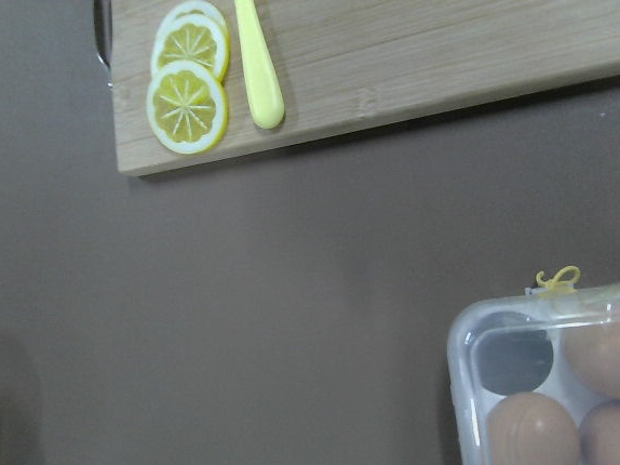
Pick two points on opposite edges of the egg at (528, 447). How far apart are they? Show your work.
Real size ≈ 3.8 cm
Edge pixels: (491, 453), (579, 441)
Apparent size = √((579 - 491)² + (453 - 441)²) = 89 px
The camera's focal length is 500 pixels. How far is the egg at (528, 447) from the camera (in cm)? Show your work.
Depth = focal length · real size / apparent size = 500 · 3.8 / 89 = 21.3 cm
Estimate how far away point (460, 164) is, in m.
0.287
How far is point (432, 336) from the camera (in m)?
0.291
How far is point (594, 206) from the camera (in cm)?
26.3
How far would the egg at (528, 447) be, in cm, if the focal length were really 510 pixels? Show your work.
Depth = focal length · real size / apparent size = 510 · 3.8 / 89 = 21.8 cm
